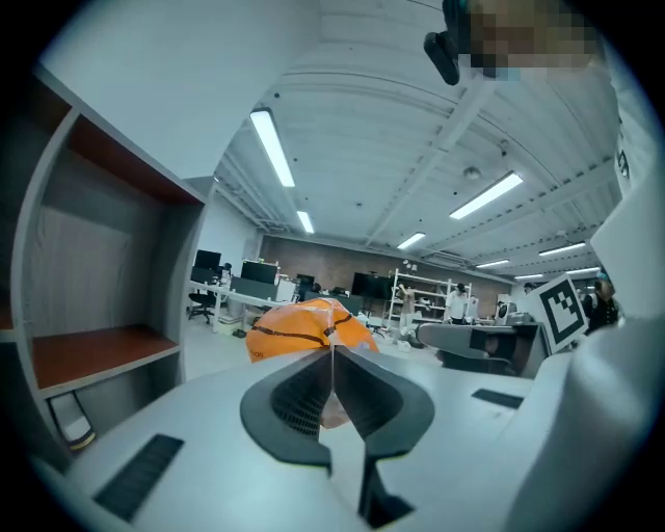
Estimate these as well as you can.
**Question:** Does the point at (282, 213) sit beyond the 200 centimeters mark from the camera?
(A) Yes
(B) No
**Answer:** (A) Yes

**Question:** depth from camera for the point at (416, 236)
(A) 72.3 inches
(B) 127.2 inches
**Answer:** (B) 127.2 inches

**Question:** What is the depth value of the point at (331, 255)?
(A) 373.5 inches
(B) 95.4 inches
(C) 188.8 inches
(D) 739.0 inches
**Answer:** (C) 188.8 inches

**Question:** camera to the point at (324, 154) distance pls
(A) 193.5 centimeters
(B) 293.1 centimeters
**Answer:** (A) 193.5 centimeters

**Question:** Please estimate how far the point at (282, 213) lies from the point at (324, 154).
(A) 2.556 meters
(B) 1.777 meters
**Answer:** (A) 2.556 meters

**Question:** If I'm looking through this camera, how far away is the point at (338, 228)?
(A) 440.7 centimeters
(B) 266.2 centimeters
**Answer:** (A) 440.7 centimeters

